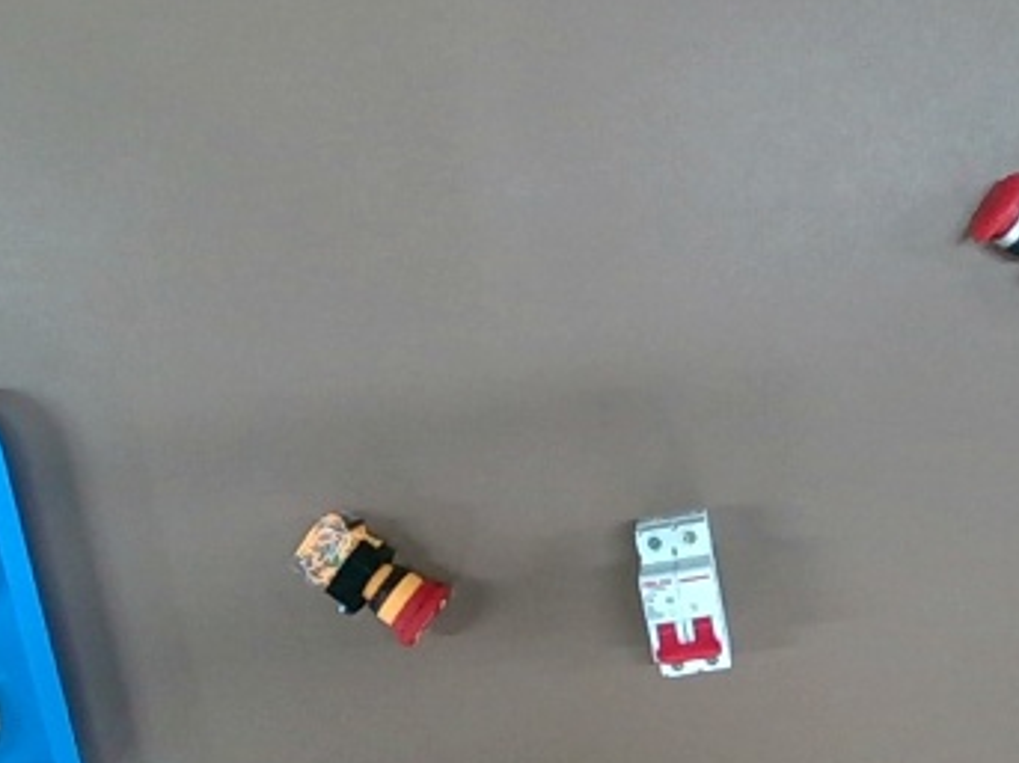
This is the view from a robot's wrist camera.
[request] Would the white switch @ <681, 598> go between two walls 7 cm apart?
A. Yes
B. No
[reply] A
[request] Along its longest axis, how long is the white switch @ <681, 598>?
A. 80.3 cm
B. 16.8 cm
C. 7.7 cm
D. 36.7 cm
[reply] C
